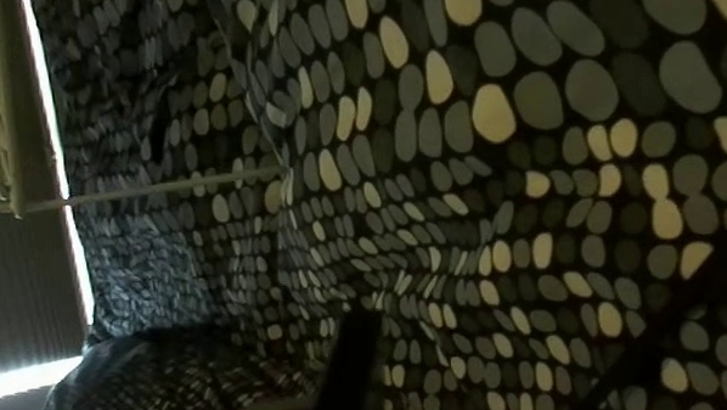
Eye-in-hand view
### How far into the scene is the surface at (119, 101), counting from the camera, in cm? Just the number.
100.1

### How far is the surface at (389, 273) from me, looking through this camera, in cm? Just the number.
47.2

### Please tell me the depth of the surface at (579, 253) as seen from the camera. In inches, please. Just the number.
11.9

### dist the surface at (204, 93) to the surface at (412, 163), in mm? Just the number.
337

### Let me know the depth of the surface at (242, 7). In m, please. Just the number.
0.564

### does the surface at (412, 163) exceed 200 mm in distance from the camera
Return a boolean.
True

